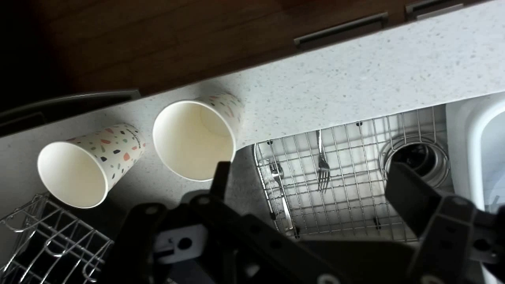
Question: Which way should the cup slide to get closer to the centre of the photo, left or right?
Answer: Right

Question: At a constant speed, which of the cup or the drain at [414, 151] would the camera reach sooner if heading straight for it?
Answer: The cup

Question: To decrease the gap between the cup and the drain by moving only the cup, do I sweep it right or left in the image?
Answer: Right

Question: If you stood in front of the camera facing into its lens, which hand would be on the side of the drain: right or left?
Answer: Left

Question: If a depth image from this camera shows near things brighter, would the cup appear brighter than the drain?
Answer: Yes

